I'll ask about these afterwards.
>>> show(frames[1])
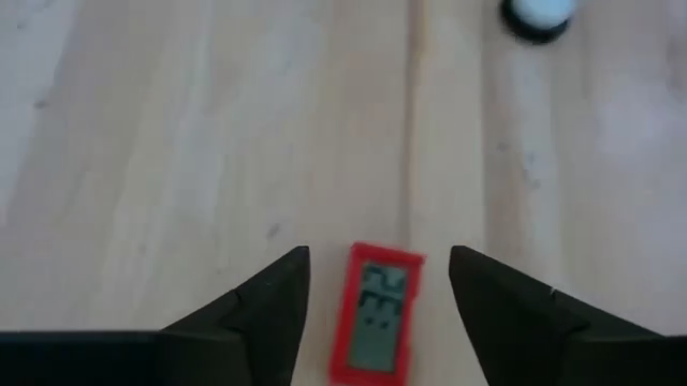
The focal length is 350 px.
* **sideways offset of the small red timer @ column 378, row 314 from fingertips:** 0.4 cm right
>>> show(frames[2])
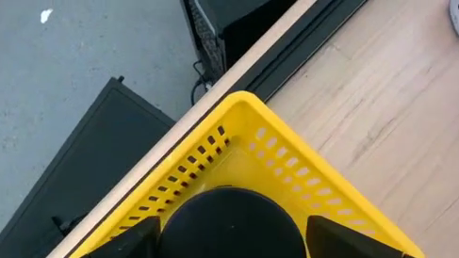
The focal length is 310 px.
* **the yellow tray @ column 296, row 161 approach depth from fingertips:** 3.7 cm
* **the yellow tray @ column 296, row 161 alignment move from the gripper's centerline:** 3.2 cm right, 1.2 cm up
